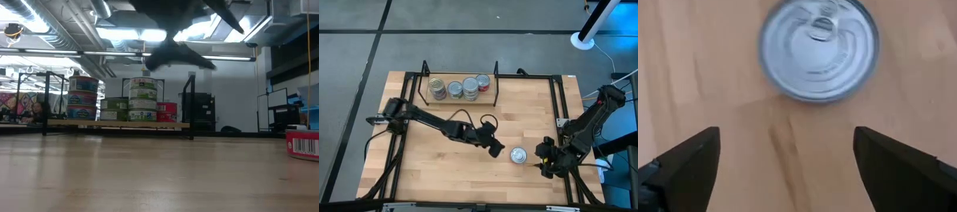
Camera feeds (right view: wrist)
Input: Could you tell me the width of the tin at column 817, row 45? Reply in plain English.
Output: Close to 8.5 centimeters.
Input: Can you tell how far the tin at column 817, row 45 is from the camera? Reply in plain English.
Output: 19.0 centimeters.
